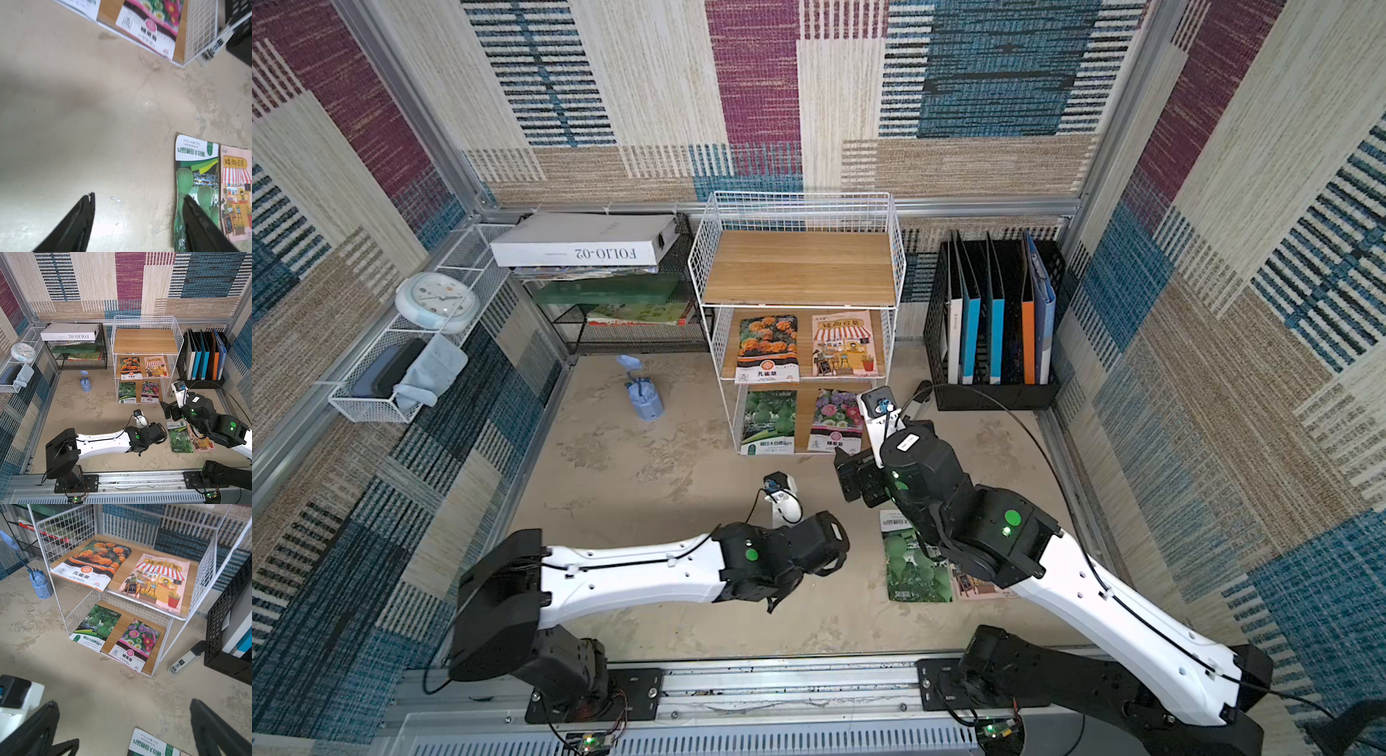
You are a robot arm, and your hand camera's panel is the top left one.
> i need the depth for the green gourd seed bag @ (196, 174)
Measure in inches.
Roughly 9.7 in from the viewpoint.
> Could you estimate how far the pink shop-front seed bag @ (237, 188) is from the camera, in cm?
Roughly 28.3 cm.
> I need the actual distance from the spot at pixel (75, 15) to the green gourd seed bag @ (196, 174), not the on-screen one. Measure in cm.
30.8 cm or so.
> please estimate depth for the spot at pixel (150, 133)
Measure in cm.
It's roughly 22.7 cm from the lens.
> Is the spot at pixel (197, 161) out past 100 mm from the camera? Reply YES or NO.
YES
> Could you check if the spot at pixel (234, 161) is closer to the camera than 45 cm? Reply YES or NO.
YES
